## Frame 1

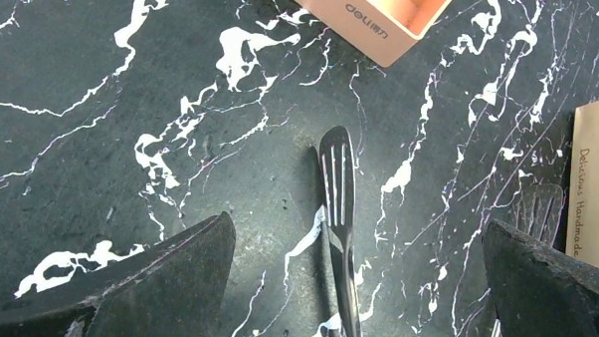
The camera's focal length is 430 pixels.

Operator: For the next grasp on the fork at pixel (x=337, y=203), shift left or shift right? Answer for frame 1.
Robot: Left
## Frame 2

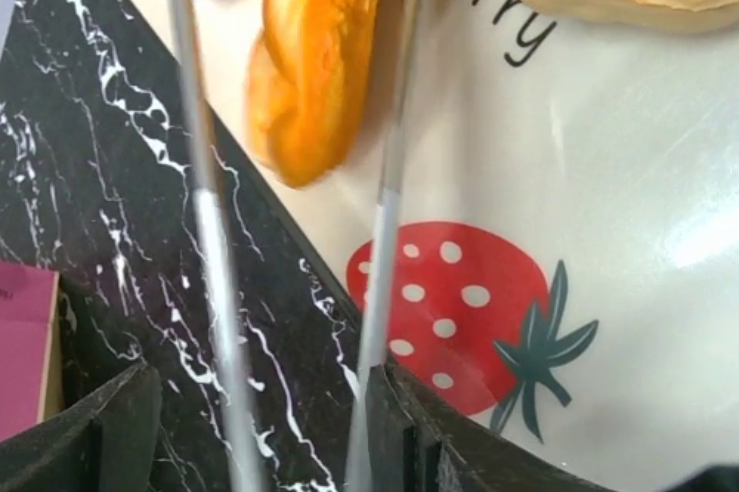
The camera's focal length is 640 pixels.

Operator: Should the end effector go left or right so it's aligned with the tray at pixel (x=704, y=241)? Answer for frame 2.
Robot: Right
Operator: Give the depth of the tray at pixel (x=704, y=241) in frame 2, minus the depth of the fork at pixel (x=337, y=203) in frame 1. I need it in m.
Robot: -0.102 metres
